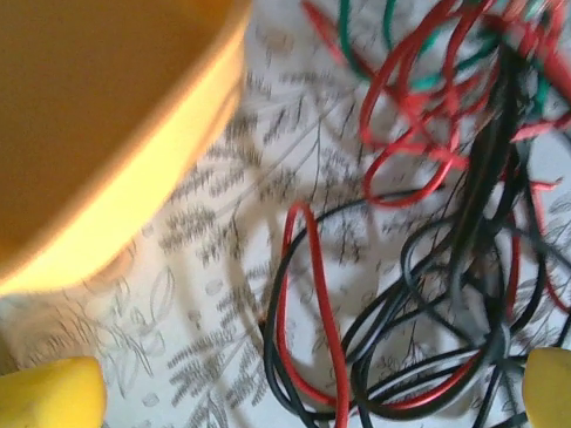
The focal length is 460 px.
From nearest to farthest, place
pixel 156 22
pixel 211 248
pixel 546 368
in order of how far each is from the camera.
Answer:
pixel 546 368 → pixel 211 248 → pixel 156 22

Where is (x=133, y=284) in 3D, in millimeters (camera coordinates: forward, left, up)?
(185, 61, -28)

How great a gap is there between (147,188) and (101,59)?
0.09m

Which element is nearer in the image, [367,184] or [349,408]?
[349,408]

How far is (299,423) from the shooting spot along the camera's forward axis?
0.17 metres

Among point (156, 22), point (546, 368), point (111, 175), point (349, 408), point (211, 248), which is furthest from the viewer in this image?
point (156, 22)

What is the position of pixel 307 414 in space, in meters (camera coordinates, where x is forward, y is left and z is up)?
(0.166, -0.008, -0.073)

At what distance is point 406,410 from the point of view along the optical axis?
158mm

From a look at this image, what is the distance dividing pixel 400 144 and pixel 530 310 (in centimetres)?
8.2

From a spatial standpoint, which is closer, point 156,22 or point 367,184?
point 367,184

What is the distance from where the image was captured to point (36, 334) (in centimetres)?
18.2

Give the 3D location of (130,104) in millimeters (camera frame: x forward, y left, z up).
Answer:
(200, 67, 47)

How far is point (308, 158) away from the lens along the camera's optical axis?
19.3 cm

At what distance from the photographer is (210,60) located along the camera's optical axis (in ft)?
0.43

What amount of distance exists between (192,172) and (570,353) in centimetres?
15.1

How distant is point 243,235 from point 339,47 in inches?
3.74

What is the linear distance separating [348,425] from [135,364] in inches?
3.30

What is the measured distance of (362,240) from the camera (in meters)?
0.18

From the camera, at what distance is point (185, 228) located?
189 millimetres

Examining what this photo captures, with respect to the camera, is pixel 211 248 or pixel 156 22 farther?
pixel 156 22

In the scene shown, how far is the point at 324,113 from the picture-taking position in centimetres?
19.7

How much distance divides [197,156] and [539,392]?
143 mm

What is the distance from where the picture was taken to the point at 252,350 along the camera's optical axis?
176 millimetres
